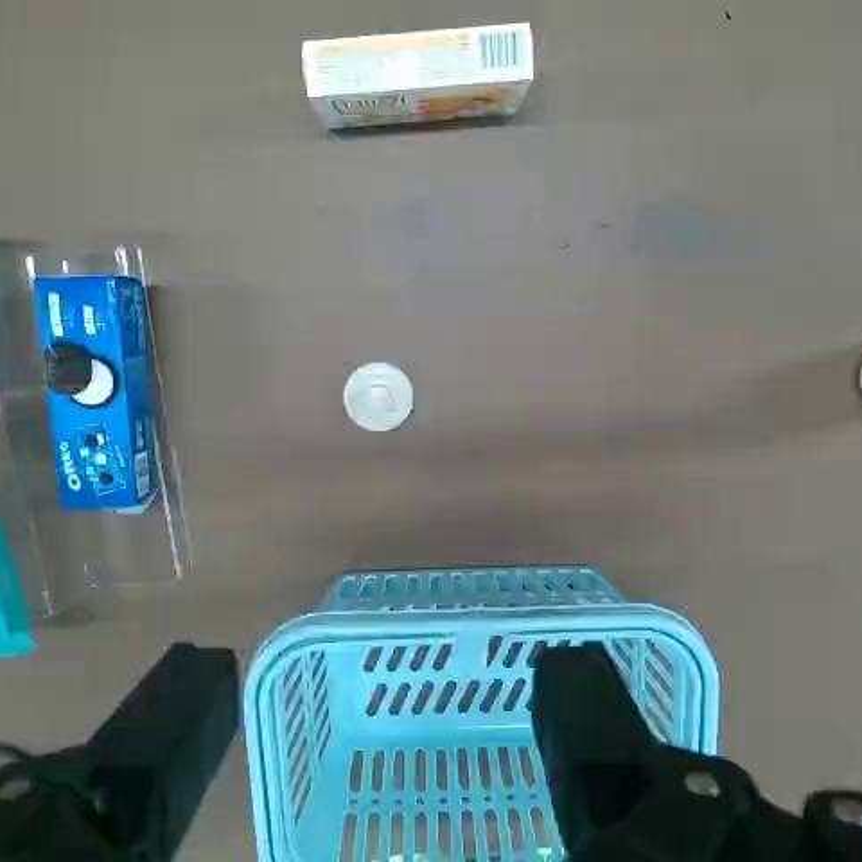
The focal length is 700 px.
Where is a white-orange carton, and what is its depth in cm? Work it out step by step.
Location: (417, 76)
Endpoints: (305, 88), (534, 69)
Size in the image = √((534 - 305)² + (88 - 69)²) = 230 px
True size ≈ 15.6 cm
Depth = focal length · true size / size in the image = 700 · 15.6 / 230 = 47.5 cm
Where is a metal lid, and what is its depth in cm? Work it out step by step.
Location: (378, 399)
Endpoints: (343, 396), (413, 396)
Size in the image = 413 - 343 = 70 px
True size ≈ 6.1 cm
Depth = focal length · true size / size in the image = 700 · 6.1 / 70 = 61.0 cm
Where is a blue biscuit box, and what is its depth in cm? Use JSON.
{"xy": [94, 417], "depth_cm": 52.0}
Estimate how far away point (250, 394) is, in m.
0.603
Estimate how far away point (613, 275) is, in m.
0.589
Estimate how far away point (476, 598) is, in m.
0.561
